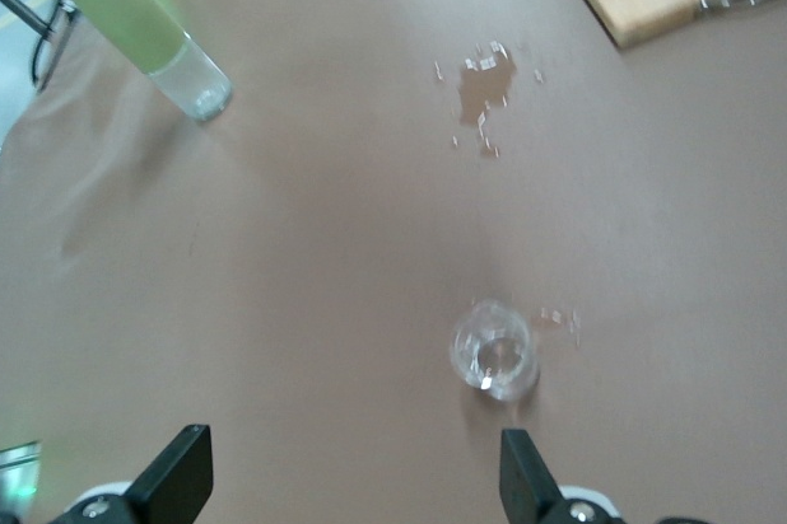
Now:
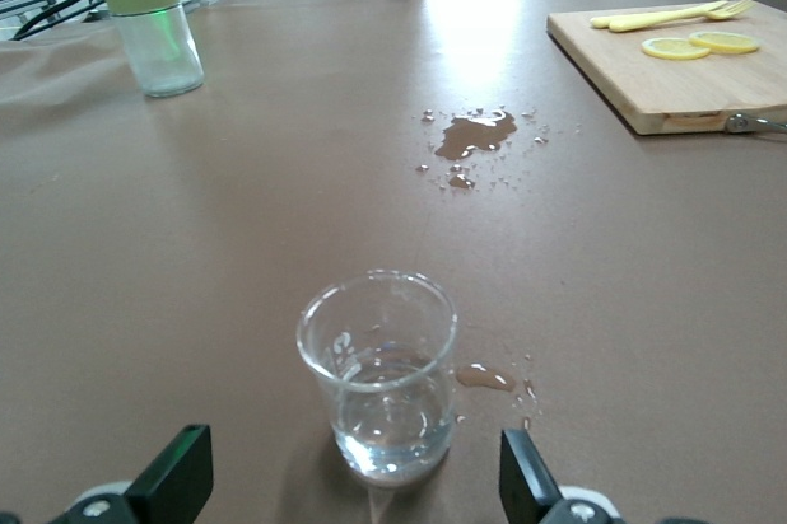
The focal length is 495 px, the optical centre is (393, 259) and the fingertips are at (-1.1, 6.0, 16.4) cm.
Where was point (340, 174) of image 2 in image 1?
[396, 169]
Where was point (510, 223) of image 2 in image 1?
[536, 183]
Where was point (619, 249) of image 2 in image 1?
[620, 187]
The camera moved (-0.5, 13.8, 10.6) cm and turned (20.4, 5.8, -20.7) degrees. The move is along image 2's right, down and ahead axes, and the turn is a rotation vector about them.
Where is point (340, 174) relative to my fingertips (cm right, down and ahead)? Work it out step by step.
Match in image 1: (396, 169)
Lens distortion: small
With the camera's turn undone = (396, 169) rotated by (-20.4, -5.8, 20.7) degrees = (346, 341)
Disparity in y = 341 - 174 = 167 px
Pixels from centre = 341 - 259 = 82 px
Depth = (focal length * move down - pixels from centre * move ahead) / disparity = (495 * 13.8 - 82 * 10.6) / 167 = (6831 - 869.2) / 167 = 5961.8 / 167 = 35.7 cm
Right of the camera = (x - centre x) * depth / focal length = (340 - 393) * 35.7 / 495 = -3.8 cm
Down from the camera = (y - centre y) * depth / focal length = (174 - 259) * 35.7 / 495 = -6.1 cm
Offset = (right, down, depth) - fingertips = (-3.8, -6.1, 35.7) - (-1.1, 6.0, 16.4) = (-2.7, -12.1, 19.3) cm
Would the fingertips close on that exact spot? no
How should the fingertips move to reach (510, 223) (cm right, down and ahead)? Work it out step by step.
Match in image 1: (536, 183)
Lens distortion: small
With the camera's turn undone = (536, 183) rotated by (-20.4, -5.8, 20.7) degrees = (472, 404)
Disparity in y = 404 - 223 = 181 px
Pixels from centre = 404 - 259 = 145 px
Depth = (focal length * move down - pixels from centre * move ahead) / disparity = (495 * 13.8 - 145 * 10.6) / 181 = (6831 - 1537) / 181 = 5294 / 181 = 29.2 cm
Right of the camera = (x - centre x) * depth / focal length = (510 - 393) * 29.2 / 495 = 6.9 cm
Down from the camera = (y - centre y) * depth / focal length = (223 - 259) * 29.2 / 495 = -2.1 cm
Offset = (right, down, depth) - fingertips = (6.9, -2.1, 29.2) - (-1.1, 6.0, 16.4) = (8.0, -8.1, 12.8) cm
Would the fingertips close on that exact spot? no
